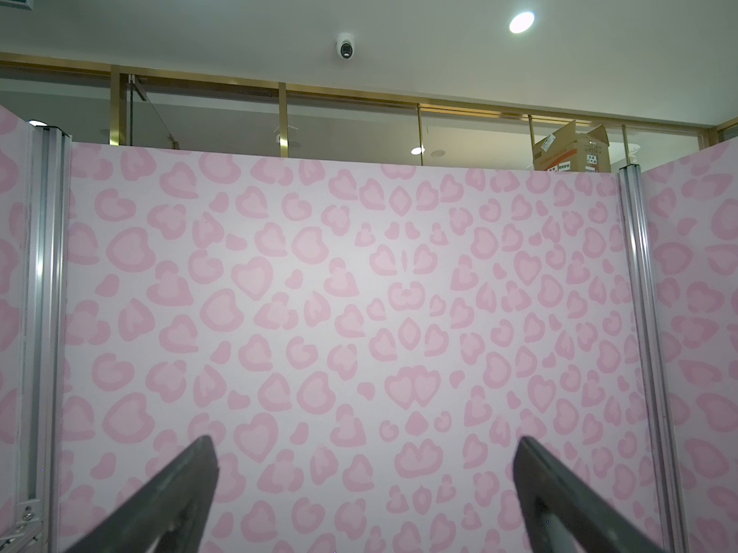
What's the depth of pixel (37, 44) in this frame in cm?
Roughly 160.5 centimetres from the viewpoint.
Checking: how far is pixel (145, 199) from pixel (493, 409) in cm?
About 77.0 centimetres, straight-line.
I need to know which of pixel (493, 409) and pixel (107, 73) is farther from the camera.
That's pixel (107, 73).
between pixel (556, 67) and pixel (145, 199) which is further from camera
Pixel (556, 67), I'd say.
